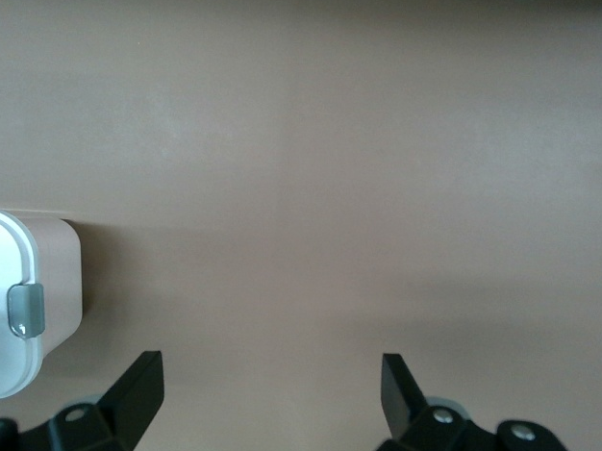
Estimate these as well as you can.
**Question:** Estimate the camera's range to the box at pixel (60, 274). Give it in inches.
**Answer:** Approximately 19.8 in.

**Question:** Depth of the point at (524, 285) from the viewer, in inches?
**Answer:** Around 22.9 in.

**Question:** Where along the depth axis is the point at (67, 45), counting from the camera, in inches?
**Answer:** The camera is 21.9 in from the point at (67, 45).

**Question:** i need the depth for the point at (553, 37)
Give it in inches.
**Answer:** Around 21.4 in.

